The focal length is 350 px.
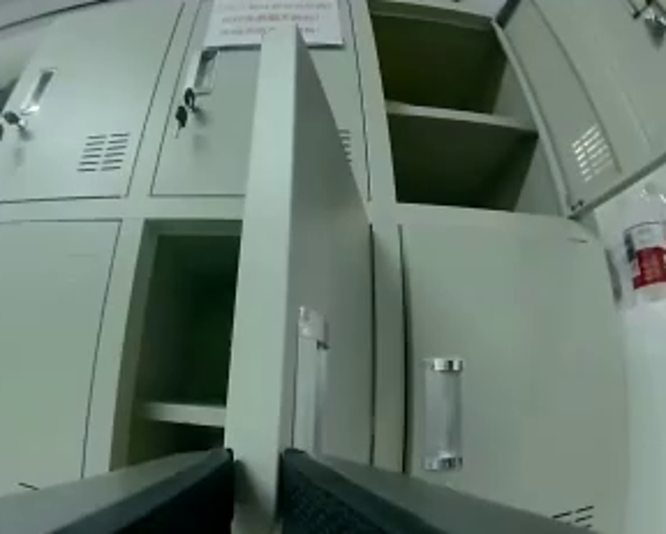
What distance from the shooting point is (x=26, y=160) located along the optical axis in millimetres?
370

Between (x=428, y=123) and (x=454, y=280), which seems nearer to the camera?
(x=454, y=280)

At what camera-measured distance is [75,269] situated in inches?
13.08

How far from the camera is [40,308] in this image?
12.26 inches

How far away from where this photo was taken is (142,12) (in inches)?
19.26

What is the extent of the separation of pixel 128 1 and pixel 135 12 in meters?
1.080

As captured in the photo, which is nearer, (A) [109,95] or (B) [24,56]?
(A) [109,95]

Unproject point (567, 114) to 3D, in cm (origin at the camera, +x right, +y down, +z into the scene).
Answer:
(33.8, -21.2, 44.7)

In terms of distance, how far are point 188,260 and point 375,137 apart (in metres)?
0.306

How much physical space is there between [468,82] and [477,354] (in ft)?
2.053

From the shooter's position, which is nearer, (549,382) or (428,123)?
(549,382)

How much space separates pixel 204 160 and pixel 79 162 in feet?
0.586

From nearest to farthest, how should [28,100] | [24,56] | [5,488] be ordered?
[5,488] → [28,100] → [24,56]

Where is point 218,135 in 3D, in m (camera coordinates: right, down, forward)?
(-0.141, -0.170, 0.412)

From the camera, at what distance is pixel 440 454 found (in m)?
0.319

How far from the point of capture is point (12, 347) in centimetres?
29.1

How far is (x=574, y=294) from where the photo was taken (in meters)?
0.397

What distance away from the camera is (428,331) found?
35.9 cm

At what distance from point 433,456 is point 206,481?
0.963 feet

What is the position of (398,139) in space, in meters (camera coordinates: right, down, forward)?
(0.115, -0.212, 0.579)

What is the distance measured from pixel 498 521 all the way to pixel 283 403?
0.071 metres

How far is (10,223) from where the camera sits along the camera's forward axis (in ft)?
1.109

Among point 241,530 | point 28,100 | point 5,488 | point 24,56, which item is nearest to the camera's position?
point 241,530
